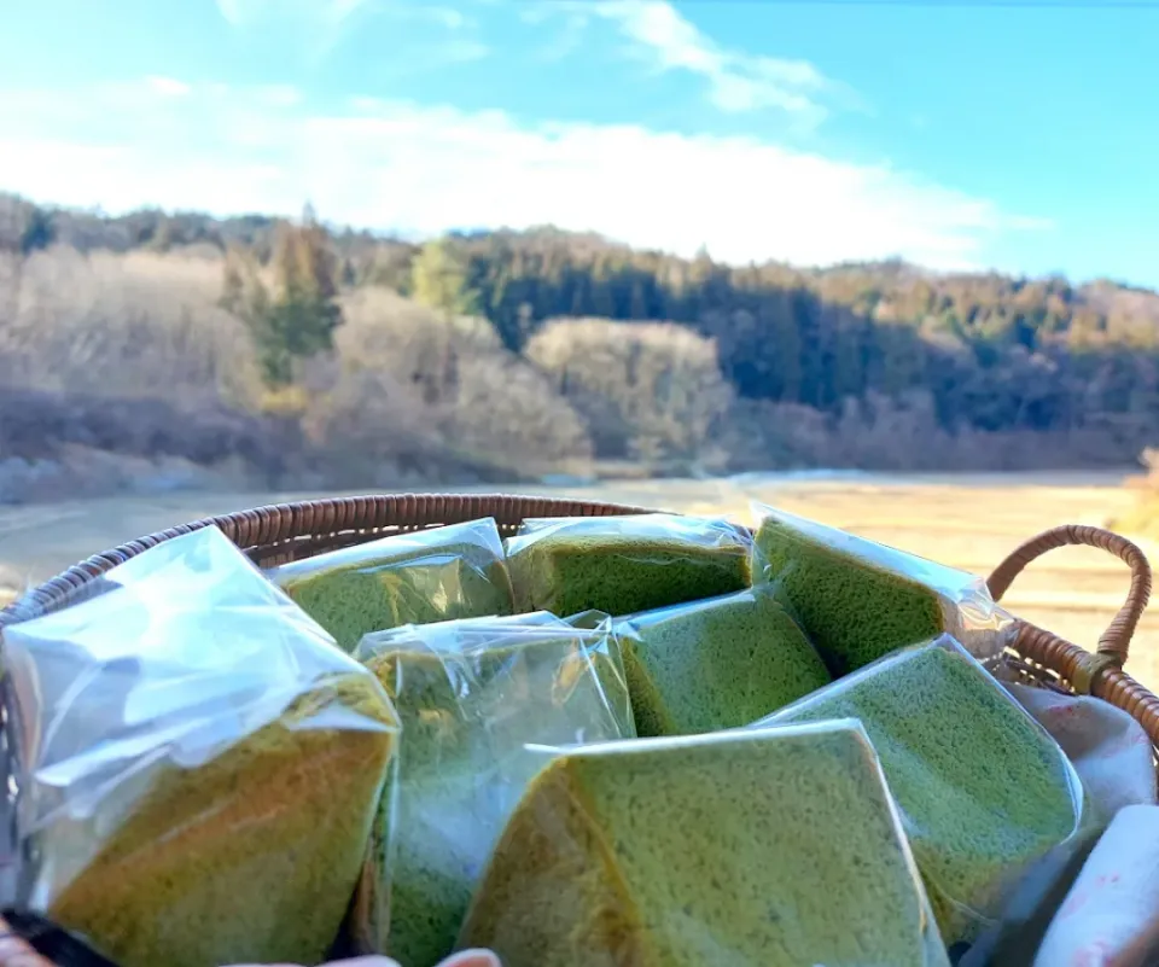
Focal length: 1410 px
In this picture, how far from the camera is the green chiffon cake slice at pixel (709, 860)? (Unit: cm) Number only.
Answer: 30.1
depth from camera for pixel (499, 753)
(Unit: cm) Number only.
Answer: 34.5
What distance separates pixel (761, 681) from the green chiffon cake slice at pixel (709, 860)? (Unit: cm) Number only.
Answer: 10.6
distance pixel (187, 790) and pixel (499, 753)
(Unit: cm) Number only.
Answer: 7.9
